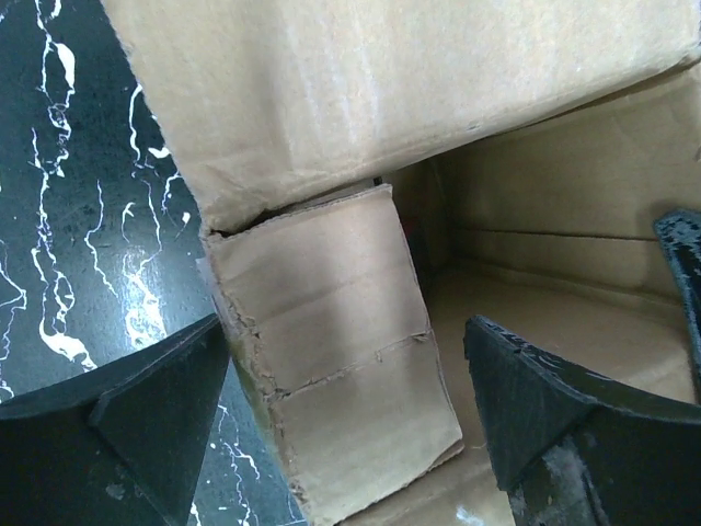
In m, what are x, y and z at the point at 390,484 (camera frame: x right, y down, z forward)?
(0.011, 0.063, 0.123)

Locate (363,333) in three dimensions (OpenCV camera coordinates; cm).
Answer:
(0.3, 1.7, 11.2)

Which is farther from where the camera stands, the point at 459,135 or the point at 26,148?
the point at 26,148

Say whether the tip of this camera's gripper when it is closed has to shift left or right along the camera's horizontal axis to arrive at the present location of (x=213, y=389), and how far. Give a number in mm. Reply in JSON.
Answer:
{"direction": "left", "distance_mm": 41}

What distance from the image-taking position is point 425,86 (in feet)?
0.344

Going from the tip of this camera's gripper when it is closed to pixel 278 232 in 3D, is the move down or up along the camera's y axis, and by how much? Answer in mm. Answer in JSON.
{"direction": "up", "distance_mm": 28}

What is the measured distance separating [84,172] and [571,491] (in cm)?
32.2

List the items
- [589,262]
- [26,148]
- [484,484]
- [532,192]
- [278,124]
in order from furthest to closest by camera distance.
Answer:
[26,148] > [532,192] > [589,262] > [484,484] > [278,124]

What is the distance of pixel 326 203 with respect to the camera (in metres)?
0.107

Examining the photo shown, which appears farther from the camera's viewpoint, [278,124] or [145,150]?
[145,150]

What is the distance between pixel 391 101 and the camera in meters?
0.103

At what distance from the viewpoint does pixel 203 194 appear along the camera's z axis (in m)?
0.100

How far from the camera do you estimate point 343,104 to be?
0.101 meters

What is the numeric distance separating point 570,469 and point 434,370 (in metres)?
0.047

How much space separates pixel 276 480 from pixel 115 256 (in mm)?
215

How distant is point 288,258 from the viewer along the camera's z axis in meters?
0.106

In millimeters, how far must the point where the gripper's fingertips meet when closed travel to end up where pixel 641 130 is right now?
133

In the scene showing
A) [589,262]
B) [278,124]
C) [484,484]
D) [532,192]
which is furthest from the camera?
[532,192]

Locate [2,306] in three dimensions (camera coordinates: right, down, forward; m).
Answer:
(-0.235, 0.026, 0.284)

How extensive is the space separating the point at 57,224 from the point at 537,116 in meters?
0.302

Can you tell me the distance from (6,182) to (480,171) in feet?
1.012

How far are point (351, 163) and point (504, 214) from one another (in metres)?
0.183

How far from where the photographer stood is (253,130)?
0.100 m

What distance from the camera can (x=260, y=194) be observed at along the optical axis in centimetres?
10.3

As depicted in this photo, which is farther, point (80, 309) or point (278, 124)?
point (80, 309)

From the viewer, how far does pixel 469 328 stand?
0.145 meters

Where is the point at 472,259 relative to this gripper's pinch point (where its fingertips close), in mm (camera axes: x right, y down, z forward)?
(90, -25, 164)
